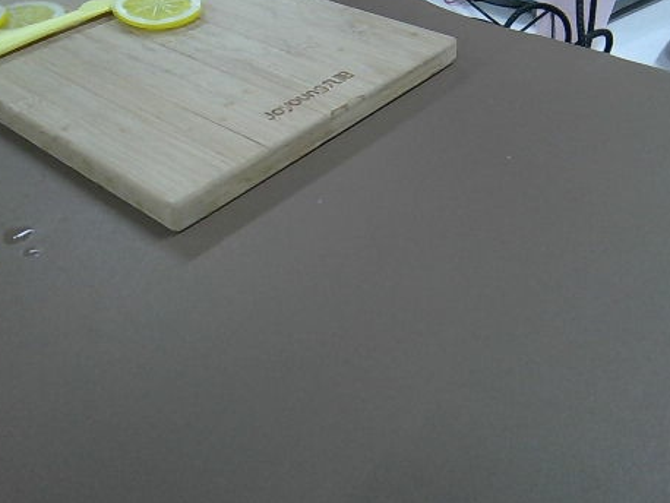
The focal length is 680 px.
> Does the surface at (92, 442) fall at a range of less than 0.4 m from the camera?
yes
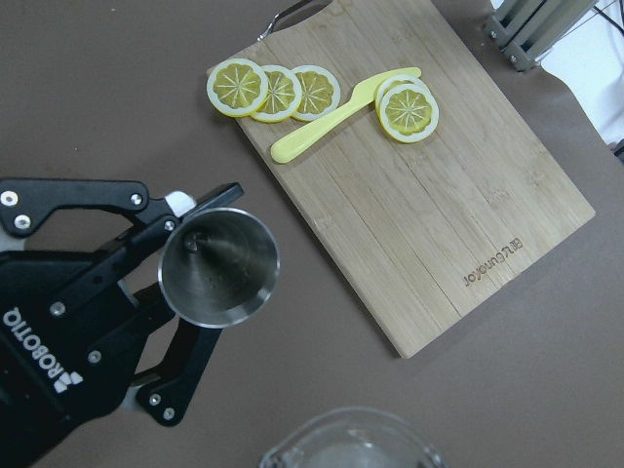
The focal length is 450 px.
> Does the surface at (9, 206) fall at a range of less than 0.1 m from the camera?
no
